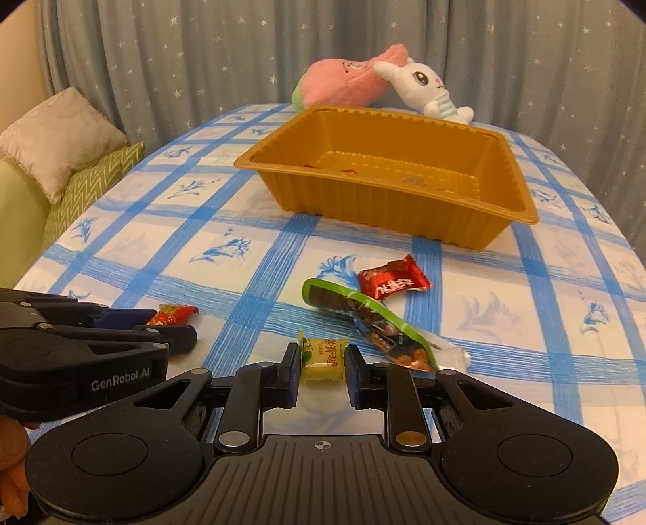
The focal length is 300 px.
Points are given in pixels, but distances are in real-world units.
**Question:** How far are pixel (97, 284) and pixel (471, 147) from each other? A rough figure will do. Use a full sentence.
**Answer:** Measured point to point, pixel (97, 284) and pixel (471, 147) are 463 millimeters apart.

**Question:** Determine whether pixel (471, 147) or pixel (507, 303) is closer to the camera. Use a full sentence.
**Answer:** Checking pixel (471, 147) against pixel (507, 303), the one with less depth is pixel (507, 303).

**Question:** the depth at pixel (338, 120)? A rough figure will do. Use a full sentence.
**Answer:** The camera is separated from pixel (338, 120) by 377 millimeters.

**Question:** How far back from the lens is pixel (252, 291)? A rough figure will do. Use a full sentence.
**Answer:** The estimated depth of pixel (252, 291) from the camera is 229 millimeters.

**Question:** Which is further into the scene, pixel (97, 284) or pixel (246, 51)? Use a full sentence.
**Answer:** When pixel (97, 284) and pixel (246, 51) are compared by camera distance, the farther is pixel (246, 51).

**Question:** I'd like the distance from the camera to pixel (520, 272). A rough figure will do. Use a full sentence.
**Answer:** From the lens, pixel (520, 272) is about 235 millimeters away.

**Question:** Measure how far pixel (252, 291) and pixel (507, 303) are from each other. A rough figure will do. Use a full sentence.
**Answer:** The actual distance between pixel (252, 291) and pixel (507, 303) is close to 204 millimeters.

